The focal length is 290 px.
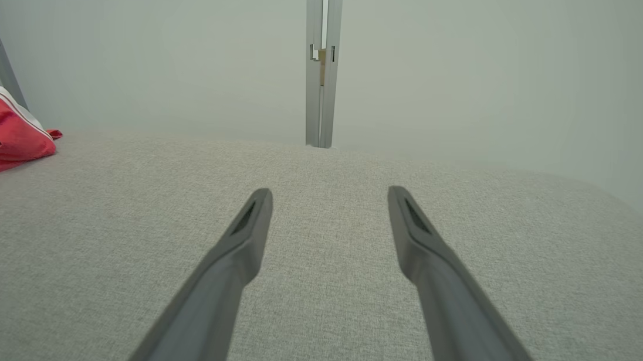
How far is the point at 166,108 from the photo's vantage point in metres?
0.842

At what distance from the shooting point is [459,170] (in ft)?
1.462

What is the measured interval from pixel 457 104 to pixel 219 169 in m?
0.586

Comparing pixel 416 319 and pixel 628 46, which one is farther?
pixel 628 46

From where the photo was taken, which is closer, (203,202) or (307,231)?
(307,231)

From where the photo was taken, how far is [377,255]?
10.64 inches

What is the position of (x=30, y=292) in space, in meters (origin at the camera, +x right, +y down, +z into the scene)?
(-0.235, 0.091, 0.224)

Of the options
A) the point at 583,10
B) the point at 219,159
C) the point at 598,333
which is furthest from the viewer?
the point at 583,10

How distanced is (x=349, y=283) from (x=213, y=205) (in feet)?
0.571

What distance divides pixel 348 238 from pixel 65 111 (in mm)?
1111

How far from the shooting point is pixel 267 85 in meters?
0.758

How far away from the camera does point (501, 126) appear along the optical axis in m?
0.706

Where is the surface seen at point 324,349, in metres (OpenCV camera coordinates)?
(0.002, 0.116, 0.200)

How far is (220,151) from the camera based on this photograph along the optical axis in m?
0.451

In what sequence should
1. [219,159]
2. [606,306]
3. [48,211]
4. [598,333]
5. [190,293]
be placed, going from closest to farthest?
1. [190,293]
2. [598,333]
3. [606,306]
4. [48,211]
5. [219,159]

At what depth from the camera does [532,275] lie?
26.2 cm

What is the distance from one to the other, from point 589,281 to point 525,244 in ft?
0.190

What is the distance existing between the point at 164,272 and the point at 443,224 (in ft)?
0.909

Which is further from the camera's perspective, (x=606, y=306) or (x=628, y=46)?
(x=628, y=46)

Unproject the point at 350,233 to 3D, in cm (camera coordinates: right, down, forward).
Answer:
(2.9, 5.3, 29.4)

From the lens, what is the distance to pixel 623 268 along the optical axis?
280mm

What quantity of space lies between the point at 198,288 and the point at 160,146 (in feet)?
1.511

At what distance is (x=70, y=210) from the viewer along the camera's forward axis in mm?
307
